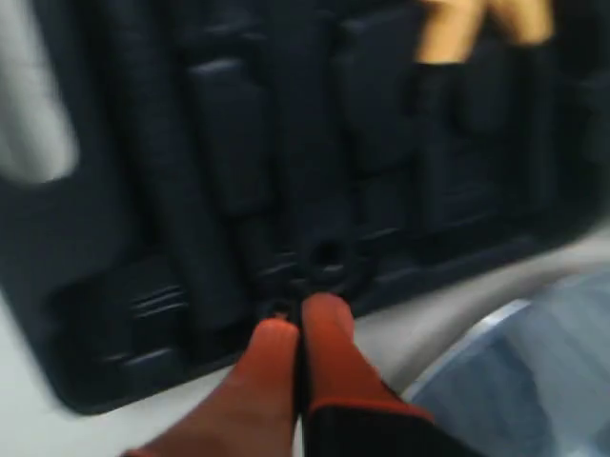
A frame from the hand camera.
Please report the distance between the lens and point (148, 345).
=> About 7 inches.
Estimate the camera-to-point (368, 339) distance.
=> About 8 inches.
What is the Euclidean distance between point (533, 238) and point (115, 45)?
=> About 7 inches.
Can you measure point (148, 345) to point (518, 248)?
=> About 6 inches.
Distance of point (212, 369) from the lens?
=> About 8 inches.
